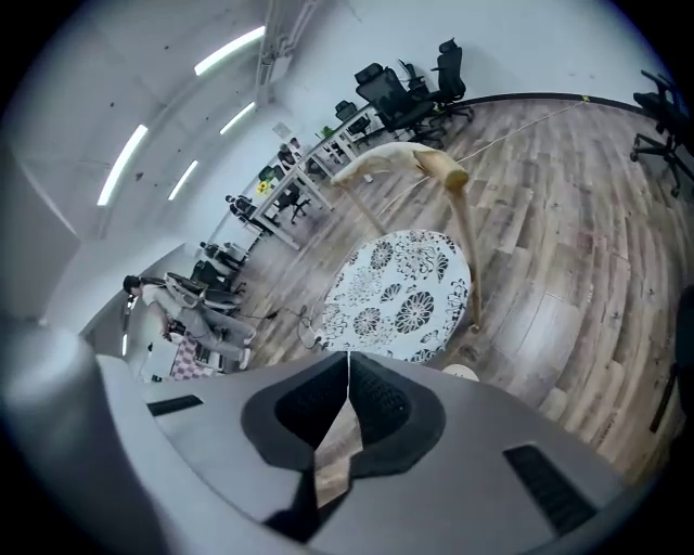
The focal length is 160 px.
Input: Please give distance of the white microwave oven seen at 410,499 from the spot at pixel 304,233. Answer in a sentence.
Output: I don't see a white microwave oven.
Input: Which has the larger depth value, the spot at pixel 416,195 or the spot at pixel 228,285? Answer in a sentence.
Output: Measured from the camera, the farther of the spot at pixel 416,195 and the spot at pixel 228,285 is the spot at pixel 228,285.
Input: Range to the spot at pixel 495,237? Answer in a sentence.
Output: Measured from the camera, the spot at pixel 495,237 is 686 mm away.
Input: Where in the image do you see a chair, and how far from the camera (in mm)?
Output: 419,164, 223 mm
